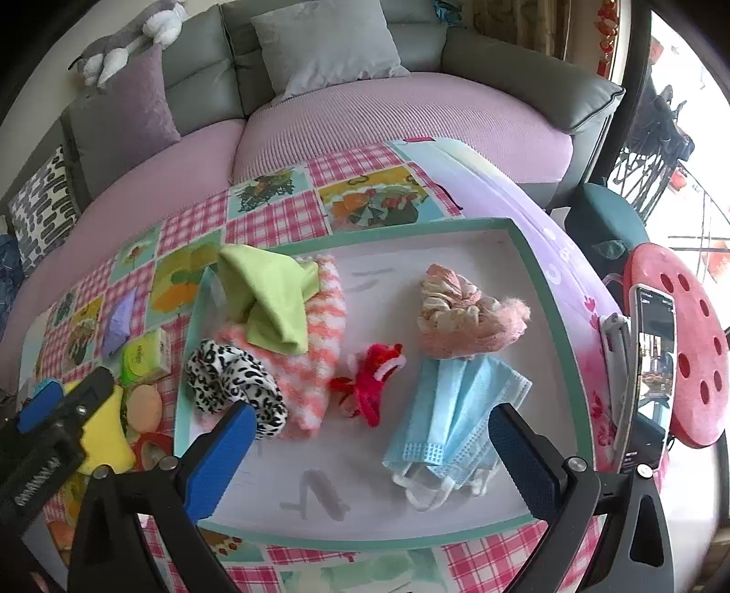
Input: Please tell me the depth of the red scrunchie @ (376, 377) as seen from the camera. Use m. Round it. Leave out the unit.
Output: 0.17
Input: How much is the distance from the leopard-print scrunchie @ (233, 377) to the tray @ (554, 319) in m? Round it. Leave out the unit.
Output: 0.22
Input: I'm trying to figure out if the pink scrunchie @ (466, 313) or the point at (515, 138) is closer to the camera. Which?
Output: pink scrunchie @ (466, 313)
Input: Can you tell me which is farther away, the blue face mask @ (456, 414) or the point at (175, 379)?
Output: point at (175, 379)
